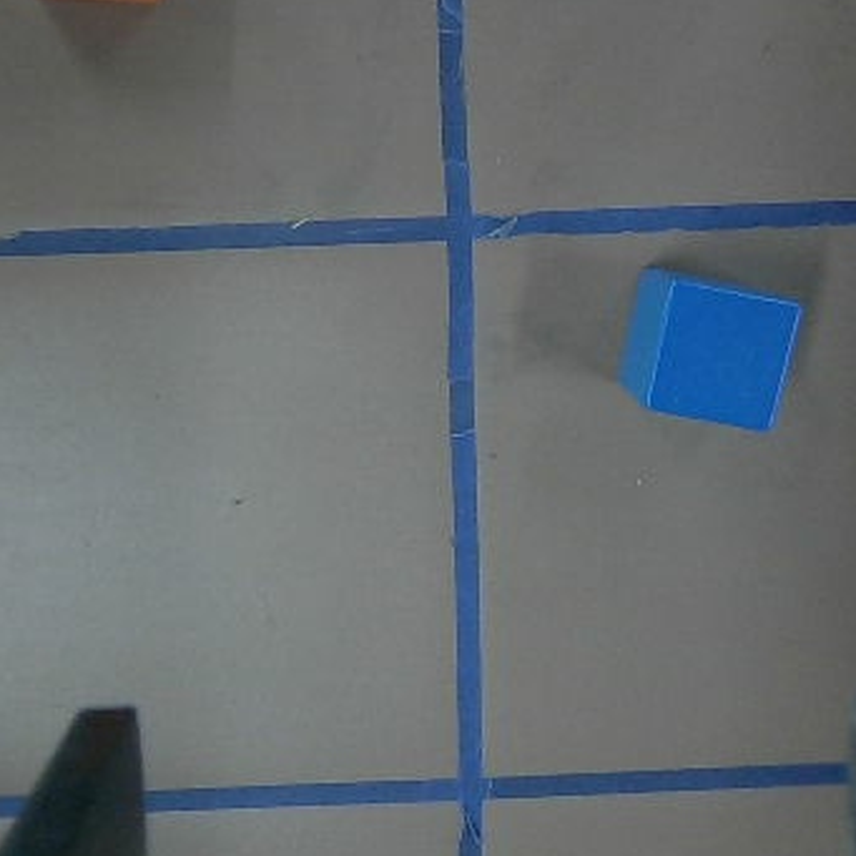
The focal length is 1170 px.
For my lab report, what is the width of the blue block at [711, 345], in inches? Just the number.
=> 2.3
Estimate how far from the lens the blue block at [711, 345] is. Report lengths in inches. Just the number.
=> 16.7
